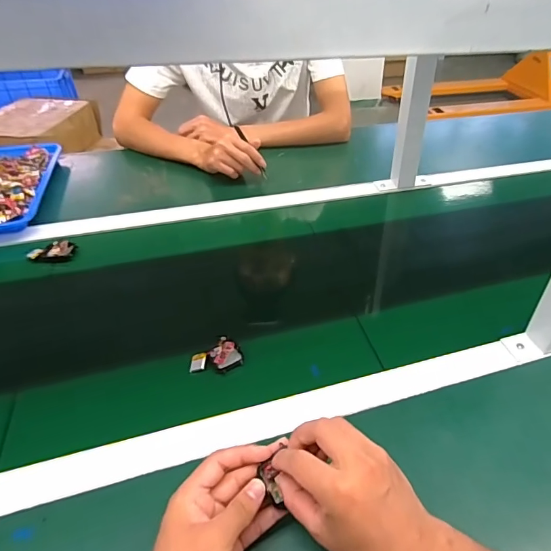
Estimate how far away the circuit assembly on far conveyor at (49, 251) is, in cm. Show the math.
Edge pixels: (26, 255), (77, 249)
True span ≈ 7.9 cm
Span in the image = √((77 − 26)² + (255 − 249)²) = 51 px
Focal length ≈ 420 px
Distance from the camera = focal length × true span / span in the image = 420 × 7.9 / 51 = 65.1 cm
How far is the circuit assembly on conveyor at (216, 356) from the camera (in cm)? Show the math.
Edge pixels: (189, 371), (240, 348)
True span ≈ 7.0 cm
Span in the image = √((240 − 189)² + (371 − 348)²) = 56 px
Distance from the camera = focal length × true span / span in the image = 420 × 7.0 / 56 = 52.5 cm
